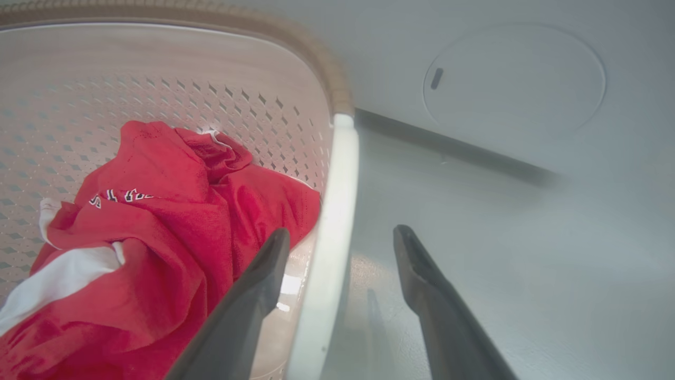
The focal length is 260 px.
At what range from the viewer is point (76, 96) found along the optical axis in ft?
0.581

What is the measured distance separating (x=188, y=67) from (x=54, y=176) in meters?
0.161

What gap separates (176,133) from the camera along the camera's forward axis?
0.188m

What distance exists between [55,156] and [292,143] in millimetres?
194

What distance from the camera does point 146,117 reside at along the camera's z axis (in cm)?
19.3

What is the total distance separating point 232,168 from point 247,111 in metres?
0.045

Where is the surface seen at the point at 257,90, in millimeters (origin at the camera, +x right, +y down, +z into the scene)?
(-49, -74, 158)

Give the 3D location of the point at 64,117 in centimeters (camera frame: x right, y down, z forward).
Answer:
(-20.7, -7.0, 18.6)

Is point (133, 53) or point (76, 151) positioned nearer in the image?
point (133, 53)

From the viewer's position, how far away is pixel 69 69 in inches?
6.24

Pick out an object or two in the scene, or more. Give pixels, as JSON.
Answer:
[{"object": "pale panel", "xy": [606, 159]}]

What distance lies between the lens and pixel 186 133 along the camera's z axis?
7.52 inches

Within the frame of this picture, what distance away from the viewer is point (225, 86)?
0.161m

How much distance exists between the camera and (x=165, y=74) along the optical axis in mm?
160

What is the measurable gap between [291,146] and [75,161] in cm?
18.5

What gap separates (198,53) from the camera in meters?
0.142
